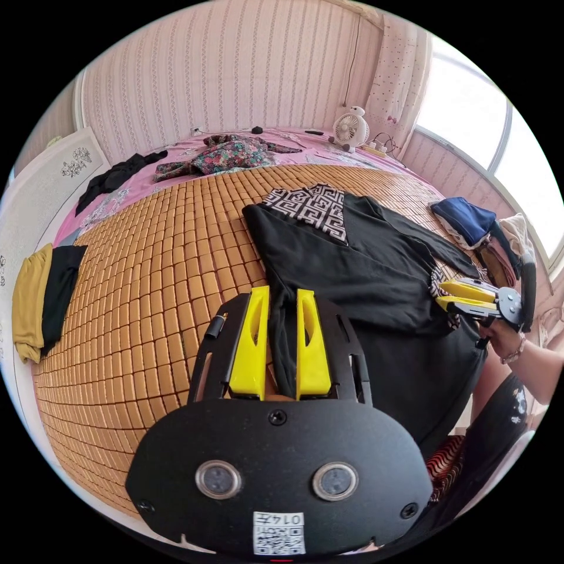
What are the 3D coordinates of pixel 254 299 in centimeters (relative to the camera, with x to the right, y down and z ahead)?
(-2.0, 0.8, 10.6)

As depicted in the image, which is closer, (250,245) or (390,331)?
(390,331)

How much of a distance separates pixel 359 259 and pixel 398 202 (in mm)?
381

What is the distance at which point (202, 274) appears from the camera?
23.2 cm

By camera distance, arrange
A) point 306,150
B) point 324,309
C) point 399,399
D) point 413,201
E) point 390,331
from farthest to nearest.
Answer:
1. point 306,150
2. point 413,201
3. point 390,331
4. point 399,399
5. point 324,309

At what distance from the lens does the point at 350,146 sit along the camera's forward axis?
2.227ft

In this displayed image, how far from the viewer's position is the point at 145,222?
29.1 cm

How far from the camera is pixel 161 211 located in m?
0.310

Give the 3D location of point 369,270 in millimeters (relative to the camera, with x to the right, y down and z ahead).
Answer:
(139, -28, 253)

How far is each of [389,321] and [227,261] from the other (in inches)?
10.17

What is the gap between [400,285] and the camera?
24.4 cm

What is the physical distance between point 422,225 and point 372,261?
1.085 ft

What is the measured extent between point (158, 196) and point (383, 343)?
0.621m

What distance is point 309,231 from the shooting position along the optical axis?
282mm

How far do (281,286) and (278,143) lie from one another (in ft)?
2.757

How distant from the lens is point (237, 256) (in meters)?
0.254

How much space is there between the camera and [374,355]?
0.599 feet

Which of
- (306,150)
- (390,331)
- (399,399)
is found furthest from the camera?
(306,150)

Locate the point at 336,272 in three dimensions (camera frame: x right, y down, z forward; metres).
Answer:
(0.078, -0.023, 0.242)

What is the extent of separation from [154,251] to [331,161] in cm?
71.0

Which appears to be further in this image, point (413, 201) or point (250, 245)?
point (413, 201)

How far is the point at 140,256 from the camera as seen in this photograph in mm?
240

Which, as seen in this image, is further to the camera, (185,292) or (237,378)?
(185,292)
